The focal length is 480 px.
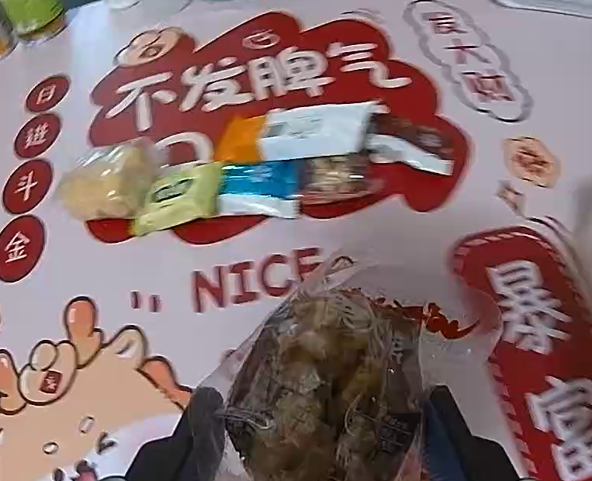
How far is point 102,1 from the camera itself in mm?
565

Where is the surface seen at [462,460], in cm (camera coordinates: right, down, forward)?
(3.2, 4.2, 8.0)

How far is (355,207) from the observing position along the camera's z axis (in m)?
0.350

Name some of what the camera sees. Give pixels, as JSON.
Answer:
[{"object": "clear-wrapped brown snack", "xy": [330, 398]}]

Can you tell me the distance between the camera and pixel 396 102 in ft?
1.356

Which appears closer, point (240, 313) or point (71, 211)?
point (240, 313)

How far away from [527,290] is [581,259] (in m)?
0.060

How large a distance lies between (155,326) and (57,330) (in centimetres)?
7.7

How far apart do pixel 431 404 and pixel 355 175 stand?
238 mm

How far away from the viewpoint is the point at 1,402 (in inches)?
10.95

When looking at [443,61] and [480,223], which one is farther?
[443,61]

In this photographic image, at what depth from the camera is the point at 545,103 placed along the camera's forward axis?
41.3 centimetres

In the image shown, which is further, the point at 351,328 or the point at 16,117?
the point at 16,117

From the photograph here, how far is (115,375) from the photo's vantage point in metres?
0.288

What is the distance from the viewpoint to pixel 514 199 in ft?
1.148

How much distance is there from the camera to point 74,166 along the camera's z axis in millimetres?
391

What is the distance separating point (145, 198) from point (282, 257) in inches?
4.33

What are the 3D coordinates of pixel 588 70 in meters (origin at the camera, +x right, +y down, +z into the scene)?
(0.330, -0.203, 0.448)
